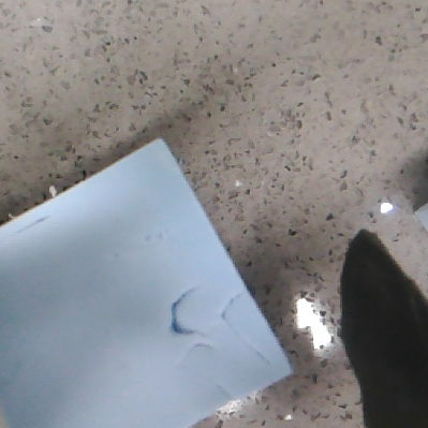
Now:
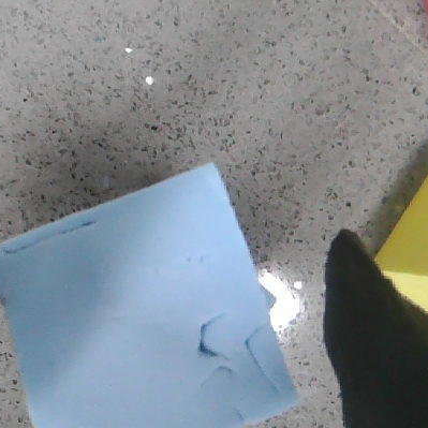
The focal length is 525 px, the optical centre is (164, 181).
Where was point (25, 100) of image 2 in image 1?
out of view
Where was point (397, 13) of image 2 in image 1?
out of view
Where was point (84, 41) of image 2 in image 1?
out of view
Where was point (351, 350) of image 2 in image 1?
on the gripper
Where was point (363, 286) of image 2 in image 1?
on the gripper
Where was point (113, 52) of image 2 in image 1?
out of view
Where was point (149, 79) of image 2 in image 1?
out of view
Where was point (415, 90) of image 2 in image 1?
out of view
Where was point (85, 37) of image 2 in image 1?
out of view
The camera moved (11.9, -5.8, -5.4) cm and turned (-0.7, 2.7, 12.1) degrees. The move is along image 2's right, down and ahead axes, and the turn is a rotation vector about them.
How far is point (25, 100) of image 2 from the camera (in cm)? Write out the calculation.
Same point in image 1: out of view, so can't triangulate
Estimated depth ≈ 24.8 cm
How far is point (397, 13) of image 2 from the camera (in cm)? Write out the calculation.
Same point in image 1: out of view, so can't triangulate
Estimated depth ≈ 25.3 cm
